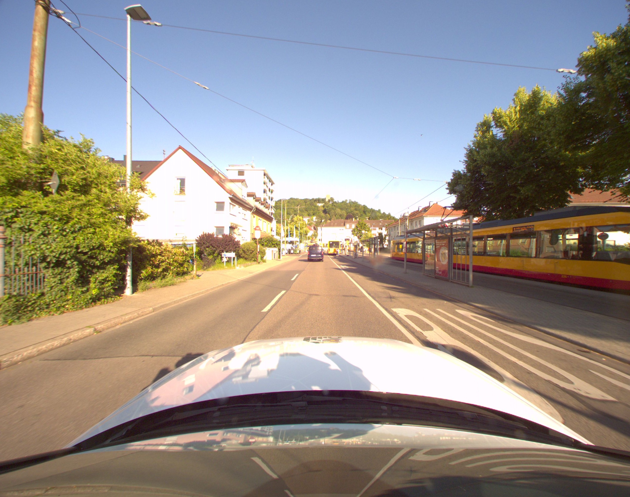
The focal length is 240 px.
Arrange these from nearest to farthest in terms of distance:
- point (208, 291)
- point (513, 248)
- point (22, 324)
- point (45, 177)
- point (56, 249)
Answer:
point (22, 324)
point (56, 249)
point (45, 177)
point (208, 291)
point (513, 248)

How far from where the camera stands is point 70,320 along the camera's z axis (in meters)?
4.84

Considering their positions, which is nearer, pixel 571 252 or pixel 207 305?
pixel 207 305

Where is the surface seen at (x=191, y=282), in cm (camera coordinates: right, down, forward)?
(-556, 154, 1026)

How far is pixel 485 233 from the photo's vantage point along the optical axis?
1486 cm

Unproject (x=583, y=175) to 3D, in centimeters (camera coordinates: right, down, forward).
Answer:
(1801, -484, 1608)

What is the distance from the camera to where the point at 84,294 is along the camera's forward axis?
5832mm

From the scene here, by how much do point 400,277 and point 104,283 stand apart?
38.9 ft

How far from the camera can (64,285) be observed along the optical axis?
18.1 ft

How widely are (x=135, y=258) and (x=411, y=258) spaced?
25167mm

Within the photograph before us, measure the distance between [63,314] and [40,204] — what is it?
8.27ft

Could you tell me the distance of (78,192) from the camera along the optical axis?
19.7ft

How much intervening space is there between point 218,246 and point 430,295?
52.0 ft

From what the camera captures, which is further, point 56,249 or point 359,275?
point 359,275

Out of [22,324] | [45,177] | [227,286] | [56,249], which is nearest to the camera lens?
[22,324]

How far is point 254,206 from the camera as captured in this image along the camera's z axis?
34.6 meters

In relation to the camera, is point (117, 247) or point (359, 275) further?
point (359, 275)

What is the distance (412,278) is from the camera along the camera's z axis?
11875mm

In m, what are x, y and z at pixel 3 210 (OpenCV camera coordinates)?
(-6.64, -0.76, 4.96)

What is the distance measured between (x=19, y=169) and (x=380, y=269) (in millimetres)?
16739

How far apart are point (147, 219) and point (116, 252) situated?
1.45m

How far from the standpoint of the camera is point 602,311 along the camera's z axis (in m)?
5.91

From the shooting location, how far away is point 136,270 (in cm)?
803
